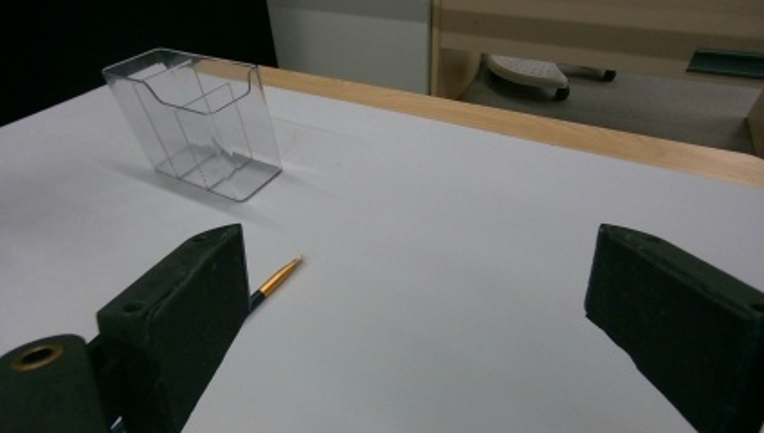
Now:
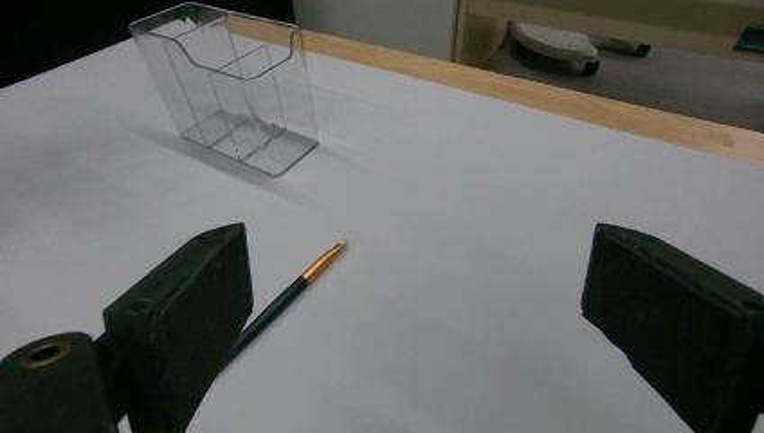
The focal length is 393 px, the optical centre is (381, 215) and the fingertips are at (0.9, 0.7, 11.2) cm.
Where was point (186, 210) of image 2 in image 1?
[156, 235]
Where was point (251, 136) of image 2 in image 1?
[218, 166]
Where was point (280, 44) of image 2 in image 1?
[242, 81]
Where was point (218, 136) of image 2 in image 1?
[188, 168]
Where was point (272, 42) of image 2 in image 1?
[236, 80]
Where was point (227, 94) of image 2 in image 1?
[193, 128]
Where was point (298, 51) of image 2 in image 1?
[256, 86]
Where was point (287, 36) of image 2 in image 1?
[245, 74]
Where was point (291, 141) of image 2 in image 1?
[256, 169]
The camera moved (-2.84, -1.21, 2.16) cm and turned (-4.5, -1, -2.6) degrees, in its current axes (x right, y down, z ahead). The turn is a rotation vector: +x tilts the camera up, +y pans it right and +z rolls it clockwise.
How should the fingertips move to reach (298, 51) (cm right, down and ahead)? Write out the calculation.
In image 1: (256, 86)
Lens distortion: small
With the camera's turn undone = (256, 86) rotated by (4.5, 1, 2.6) degrees = (267, 46)
Parallax in x = 267 - 298 = -31 px
Pixels from centre = 267 - 381 = -114 px
Depth = (focal length * move right - pixels from centre * move ahead) / parallax = (393 * (-2.84) - (-114) * 2.16) / (-31) = (-1116.12 - (-246.24)) / (-31) = -869.88 / (-31) = 28.1 cm
Right of the camera = (x - centre x) * depth / focal length = (298 - 381) * 28.1 / 393 = -5.9 cm
Down from the camera = (y - centre y) * depth / focal length = (51 - 215) * 28.1 / 393 = -11.7 cm
From the fingertips = (right, down, depth) - fingertips = (-5.9, -11.7, 28.1) - (0.9, 0.7, 11.2) = (-6.8, -12.4, 16.9) cm
Would closing now pinch that exact spot? no
